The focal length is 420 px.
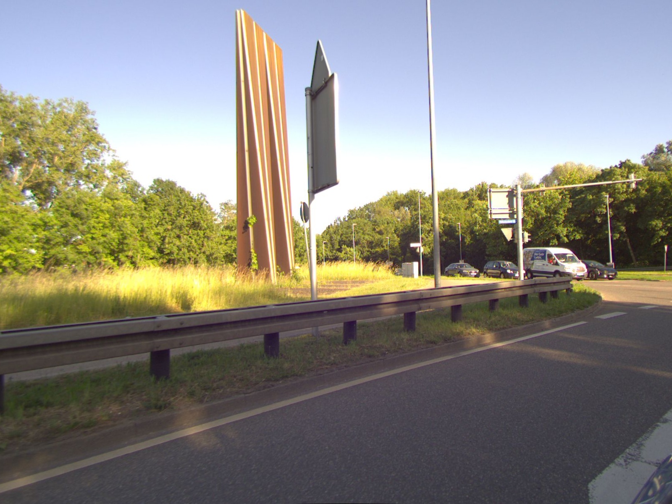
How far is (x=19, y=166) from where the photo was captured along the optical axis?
64.3m

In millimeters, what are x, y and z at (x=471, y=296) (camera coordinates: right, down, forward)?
(2444, 768, 7465)

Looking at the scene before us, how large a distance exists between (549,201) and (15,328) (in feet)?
179

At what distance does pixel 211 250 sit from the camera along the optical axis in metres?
63.5

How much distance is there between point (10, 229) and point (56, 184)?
2027cm

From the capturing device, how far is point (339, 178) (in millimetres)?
6093

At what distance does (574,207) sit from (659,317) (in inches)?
1895

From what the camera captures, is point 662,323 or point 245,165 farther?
point 245,165

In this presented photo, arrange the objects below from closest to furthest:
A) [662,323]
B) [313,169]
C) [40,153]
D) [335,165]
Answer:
[335,165] → [313,169] → [662,323] → [40,153]

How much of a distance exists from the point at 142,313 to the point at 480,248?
231 ft

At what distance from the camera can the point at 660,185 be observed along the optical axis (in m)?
45.1

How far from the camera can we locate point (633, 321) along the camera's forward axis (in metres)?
8.87

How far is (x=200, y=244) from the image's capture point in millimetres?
61136

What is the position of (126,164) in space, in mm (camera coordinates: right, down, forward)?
(-33197, -13400, 67223)

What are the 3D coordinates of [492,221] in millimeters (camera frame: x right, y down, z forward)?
(24039, -4586, 63028)

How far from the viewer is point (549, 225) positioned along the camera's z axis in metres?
51.3

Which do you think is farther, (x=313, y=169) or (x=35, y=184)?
(x=35, y=184)

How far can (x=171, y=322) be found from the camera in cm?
904

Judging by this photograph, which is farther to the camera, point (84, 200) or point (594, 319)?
point (84, 200)

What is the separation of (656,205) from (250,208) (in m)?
48.2

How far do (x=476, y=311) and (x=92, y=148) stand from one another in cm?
7161

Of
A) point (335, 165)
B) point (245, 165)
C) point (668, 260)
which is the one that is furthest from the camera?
point (668, 260)

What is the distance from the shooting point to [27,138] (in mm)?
64137
